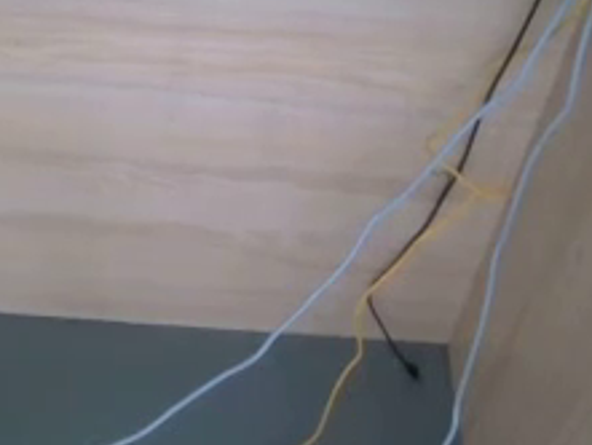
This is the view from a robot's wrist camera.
[INFO] the spot at pixel column 416, row 197 camera range (centimetres): 113.2
[INFO] depth to the spot at pixel column 9, row 46 (centimetres): 97.8
[INFO] range to the spot at pixel column 352, row 180 (centimetres): 112.1
[INFO] the spot at pixel column 12, row 323 distance from viewpoint (centimetres): 128.7
[INFO] viewer distance to the spot at pixel column 12, row 1 (centimetres): 93.7
[INFO] nearest to cam (the spot at pixel column 569, row 336|the spot at pixel column 330, row 167): spot at pixel column 569, row 336
